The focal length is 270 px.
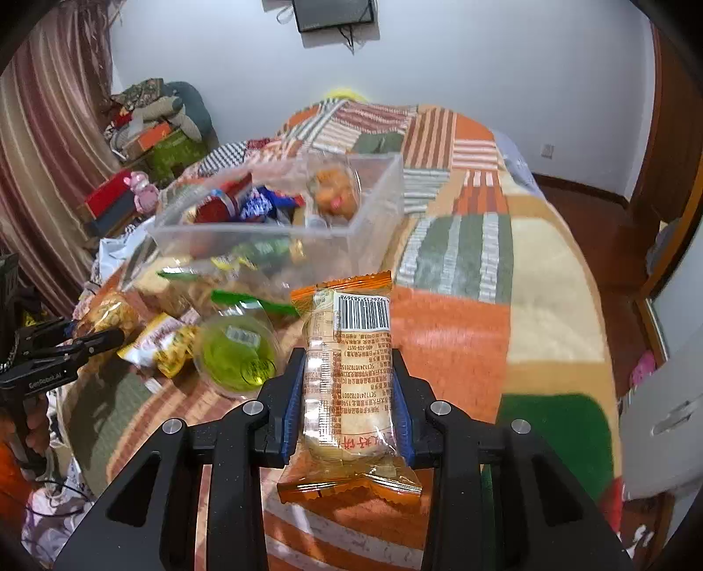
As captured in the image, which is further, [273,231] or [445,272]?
[445,272]

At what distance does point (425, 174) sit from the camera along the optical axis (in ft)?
1.629

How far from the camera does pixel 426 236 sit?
9.80 inches

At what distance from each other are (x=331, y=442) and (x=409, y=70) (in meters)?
1.601

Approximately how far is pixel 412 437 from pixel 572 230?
1612mm

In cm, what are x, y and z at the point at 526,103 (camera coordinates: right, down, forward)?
(103.5, -106.6, 99.6)

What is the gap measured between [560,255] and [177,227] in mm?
370

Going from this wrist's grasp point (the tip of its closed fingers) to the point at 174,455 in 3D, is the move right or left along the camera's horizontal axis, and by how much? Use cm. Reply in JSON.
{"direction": "left", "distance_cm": 4.5}

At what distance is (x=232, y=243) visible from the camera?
202 millimetres

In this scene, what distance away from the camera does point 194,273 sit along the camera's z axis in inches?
7.52

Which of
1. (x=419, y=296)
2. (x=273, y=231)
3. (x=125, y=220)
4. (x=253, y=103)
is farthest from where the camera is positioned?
(x=253, y=103)

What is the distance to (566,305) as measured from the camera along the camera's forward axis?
0.590ft

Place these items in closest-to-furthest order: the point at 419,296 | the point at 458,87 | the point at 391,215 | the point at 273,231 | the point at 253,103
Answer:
the point at 273,231 → the point at 419,296 → the point at 391,215 → the point at 458,87 → the point at 253,103

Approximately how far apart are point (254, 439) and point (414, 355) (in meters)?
0.127

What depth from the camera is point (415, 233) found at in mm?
257

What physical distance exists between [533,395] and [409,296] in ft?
0.407

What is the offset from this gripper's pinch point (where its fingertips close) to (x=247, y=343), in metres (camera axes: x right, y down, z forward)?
(-0.058, -0.006, 0.022)

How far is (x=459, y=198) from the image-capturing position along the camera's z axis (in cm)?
34.1

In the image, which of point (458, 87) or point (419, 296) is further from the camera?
point (458, 87)

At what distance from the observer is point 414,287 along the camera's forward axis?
0.221 metres

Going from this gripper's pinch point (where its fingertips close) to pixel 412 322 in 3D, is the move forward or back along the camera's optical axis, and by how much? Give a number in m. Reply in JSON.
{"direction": "forward", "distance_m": 0.066}

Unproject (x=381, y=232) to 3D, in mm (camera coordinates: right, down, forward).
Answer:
(31, -49, 219)

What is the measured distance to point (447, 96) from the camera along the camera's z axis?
3.695ft

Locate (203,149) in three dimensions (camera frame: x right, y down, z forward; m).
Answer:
(-0.932, -0.941, 1.453)

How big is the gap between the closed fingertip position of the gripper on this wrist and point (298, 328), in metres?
0.085

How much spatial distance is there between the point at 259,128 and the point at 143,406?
1.758 metres

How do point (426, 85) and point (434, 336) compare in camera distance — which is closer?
point (434, 336)
